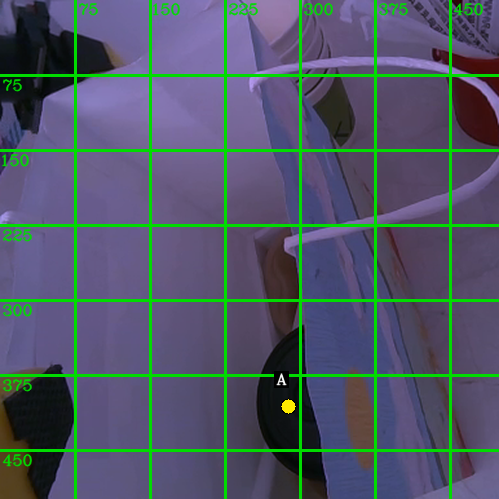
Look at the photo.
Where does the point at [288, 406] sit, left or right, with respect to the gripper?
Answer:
In the photo, the point at [288, 406] is found to the left of the gripper.
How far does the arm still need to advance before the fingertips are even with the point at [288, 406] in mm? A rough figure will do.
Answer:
Looking down the gripper's axis, the fingertips are behind the point at [288, 406] by 138 mm.
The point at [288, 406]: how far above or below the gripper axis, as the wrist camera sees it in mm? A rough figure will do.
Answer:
Seen from the wrist camera, the point at [288, 406] sits off the gripper axis vertically, at 158 mm down.
